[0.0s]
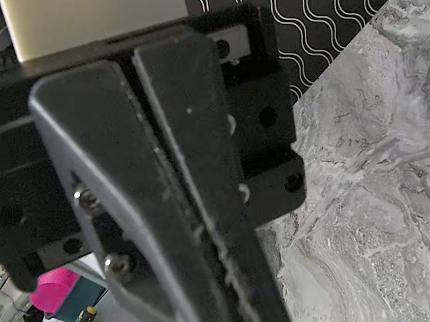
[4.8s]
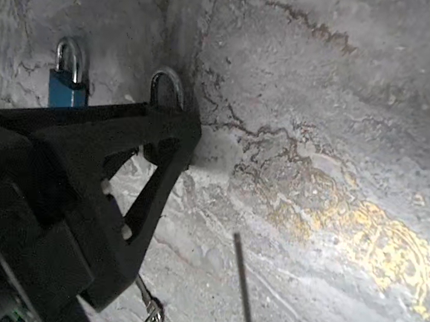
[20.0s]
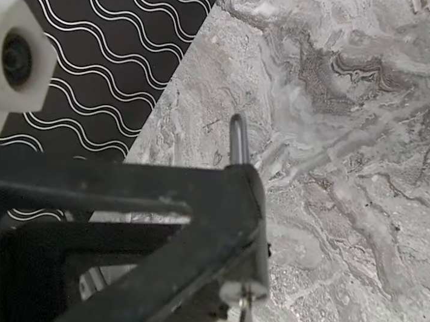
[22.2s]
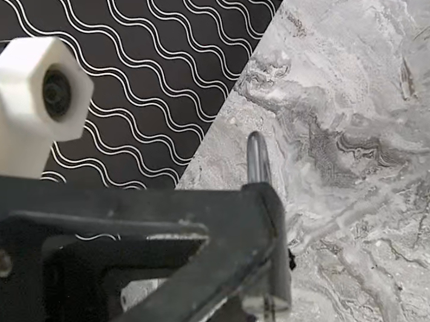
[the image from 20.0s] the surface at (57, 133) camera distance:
59.1cm
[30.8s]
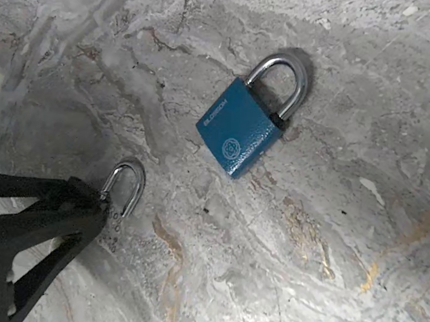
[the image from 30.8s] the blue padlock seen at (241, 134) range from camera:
20.2cm
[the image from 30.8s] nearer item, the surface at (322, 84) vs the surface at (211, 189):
the surface at (322, 84)
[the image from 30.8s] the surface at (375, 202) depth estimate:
17.5cm
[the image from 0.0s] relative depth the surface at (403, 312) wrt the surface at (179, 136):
25.2cm
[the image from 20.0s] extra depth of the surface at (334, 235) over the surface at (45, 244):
17.4cm
